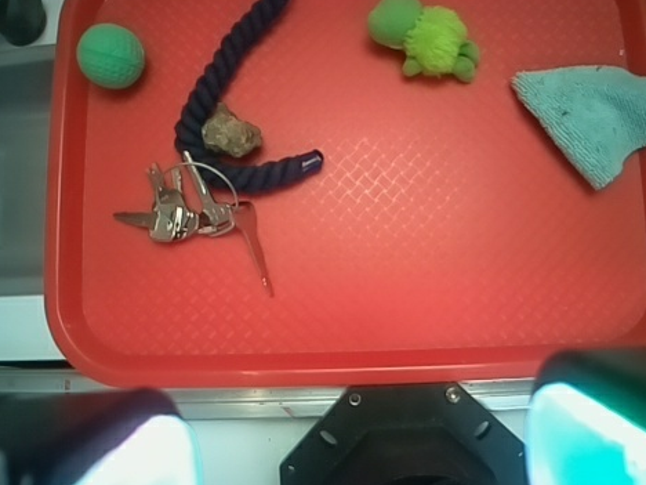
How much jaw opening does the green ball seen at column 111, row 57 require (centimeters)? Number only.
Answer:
4.4
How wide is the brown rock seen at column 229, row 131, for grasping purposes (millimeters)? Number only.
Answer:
32
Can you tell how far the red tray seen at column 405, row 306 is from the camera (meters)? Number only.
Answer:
0.299
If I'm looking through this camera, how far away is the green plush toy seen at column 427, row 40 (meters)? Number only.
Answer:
0.281
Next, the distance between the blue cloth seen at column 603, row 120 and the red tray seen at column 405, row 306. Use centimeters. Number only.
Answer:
17.9
